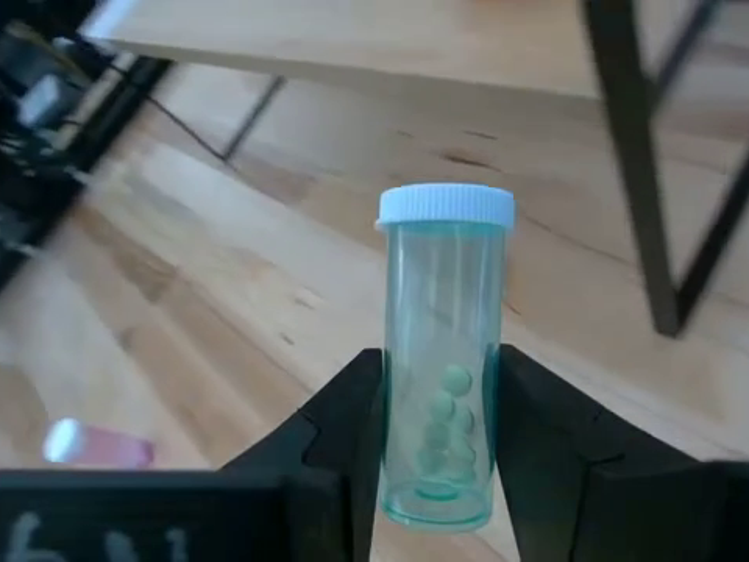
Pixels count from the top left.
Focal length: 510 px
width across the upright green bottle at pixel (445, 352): 0.022 m.
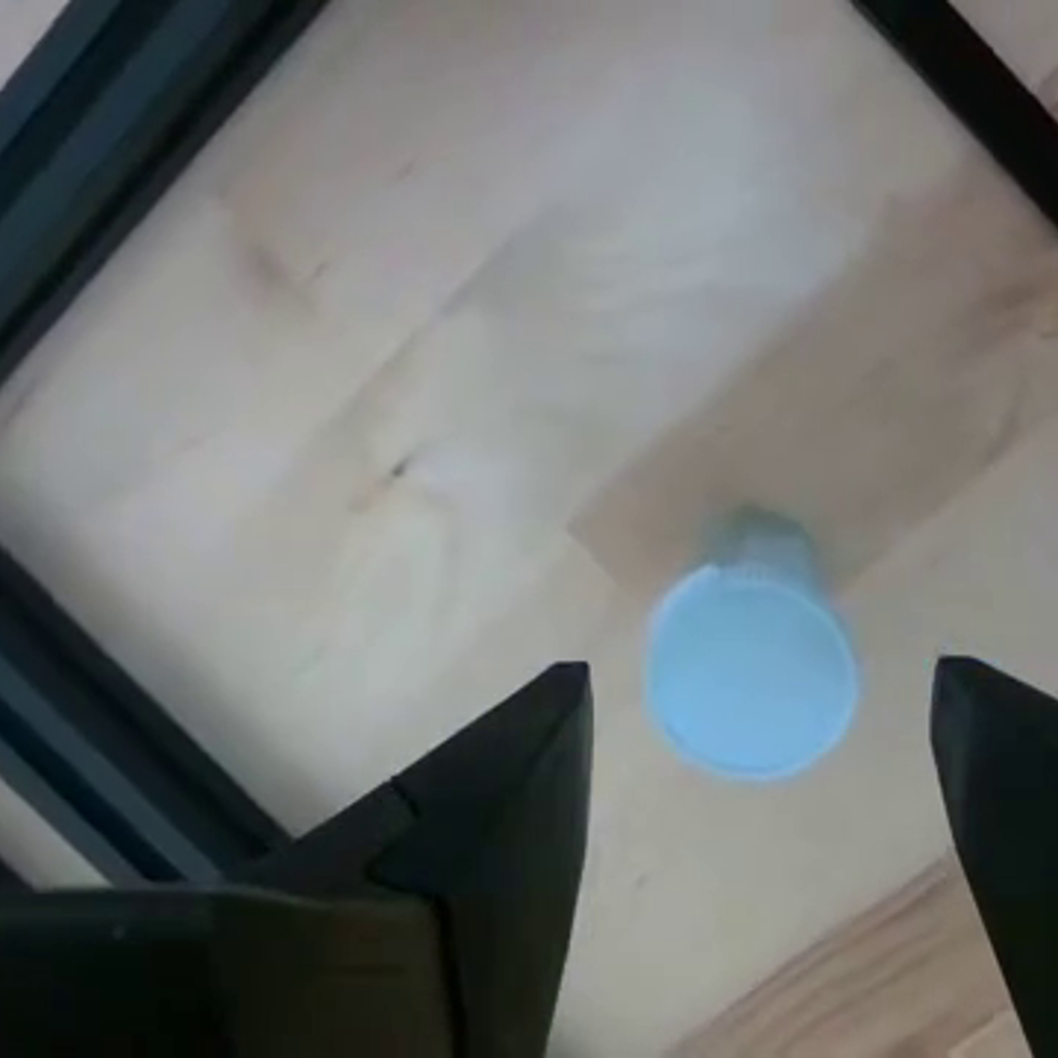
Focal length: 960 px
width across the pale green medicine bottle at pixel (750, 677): 0.026 m.
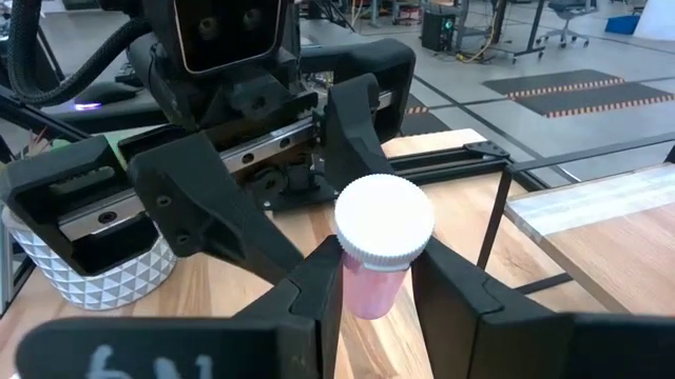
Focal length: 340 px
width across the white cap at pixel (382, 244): 0.026 m.
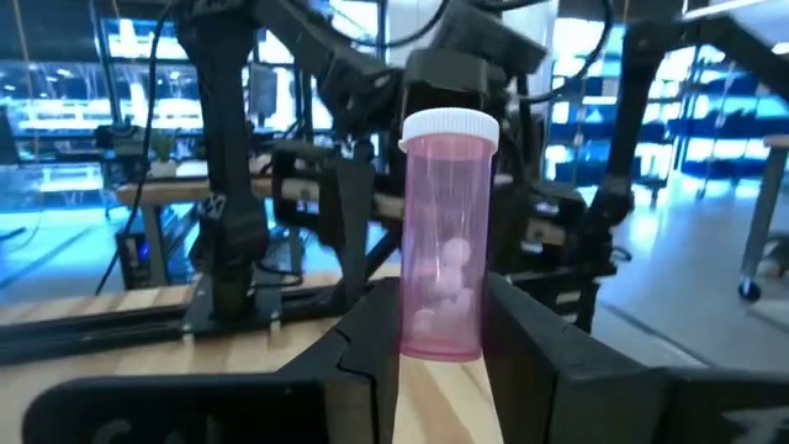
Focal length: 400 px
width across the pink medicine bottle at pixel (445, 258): 0.022 m.
